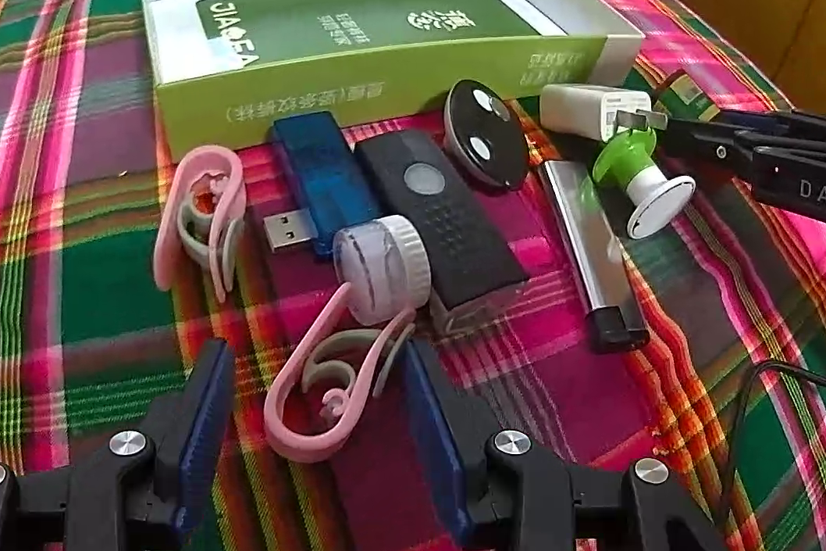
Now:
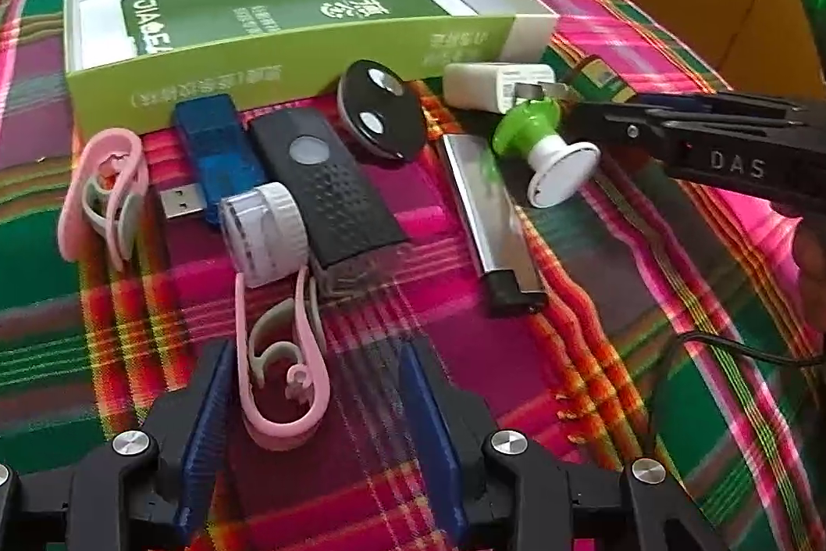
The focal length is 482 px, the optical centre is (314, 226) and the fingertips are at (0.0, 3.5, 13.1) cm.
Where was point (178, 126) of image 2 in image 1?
[275, 143]
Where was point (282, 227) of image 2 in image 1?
[407, 265]
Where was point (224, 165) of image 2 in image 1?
[332, 190]
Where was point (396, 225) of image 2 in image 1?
[513, 260]
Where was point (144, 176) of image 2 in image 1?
[242, 198]
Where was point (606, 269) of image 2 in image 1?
[693, 300]
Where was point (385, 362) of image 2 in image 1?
[498, 401]
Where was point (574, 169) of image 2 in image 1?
[672, 202]
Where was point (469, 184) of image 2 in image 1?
[571, 213]
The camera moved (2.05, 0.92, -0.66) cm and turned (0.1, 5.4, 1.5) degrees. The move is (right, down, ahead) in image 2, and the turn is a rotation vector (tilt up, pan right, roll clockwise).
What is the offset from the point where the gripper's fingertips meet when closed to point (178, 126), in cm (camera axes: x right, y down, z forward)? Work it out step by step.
In image 1: (275, 143)
Lens distortion: too large to triangulate
Depth by eye ≈ 16.7 cm
Right of the camera ≈ -4.9 cm
Down from the camera ≈ -3.6 cm
Offset = (right, down, depth) - fingertips = (-4.9, -3.6, 16.7) - (0.0, 3.5, 13.1) = (-4.9, -7.1, 3.6) cm
Would closing now pinch that exact spot? no
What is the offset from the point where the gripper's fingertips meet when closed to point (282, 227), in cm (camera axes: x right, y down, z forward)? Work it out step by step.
In image 1: (407, 265)
Lens distortion: small
With the camera's turn undone = (407, 265) rotated by (-0.1, -5.4, -1.5) degrees = (362, 263)
Shift in x = 362 - 282 = 80 px
Pixels from centre = 362 - 314 = 48 px
Depth = (focal length × move right - pixels from centre × move ahead) / shift = (482 × 2.05 - 48 × (-0.66)) / 80 = (988.1 - (-31.68)) / 80 = 1019.78 / 80 = 12.7 cm
Right of the camera = (x - centre x) × depth / focal length = (282 - 314) × 12.7 / 482 = -0.8 cm
Down from the camera = (y - centre y) × depth / focal length = (227 - 226) × 12.7 / 482 = 0.0 cm
Offset = (right, down, depth) - fingertips = (-0.8, 0.0, 12.7) - (0.0, 3.5, 13.1) = (-0.8, -3.5, -0.4) cm
Would closing now pinch that exact spot? no
